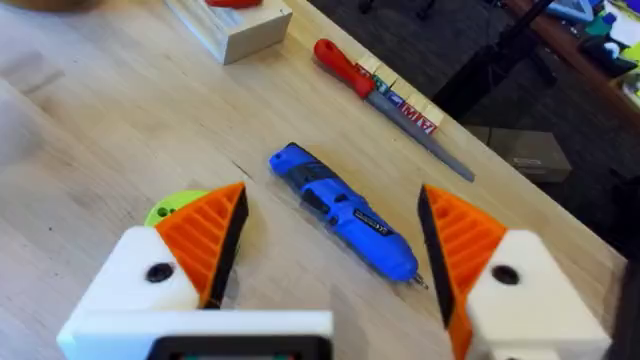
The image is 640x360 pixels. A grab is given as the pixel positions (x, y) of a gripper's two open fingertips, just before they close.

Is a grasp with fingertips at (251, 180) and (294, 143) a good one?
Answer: No

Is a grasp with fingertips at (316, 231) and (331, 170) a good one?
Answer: Yes

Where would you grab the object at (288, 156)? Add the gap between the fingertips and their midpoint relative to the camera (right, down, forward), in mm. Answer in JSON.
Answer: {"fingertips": [[329, 251], [379, 213]], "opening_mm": 84, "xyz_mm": [37, 64, 419]}

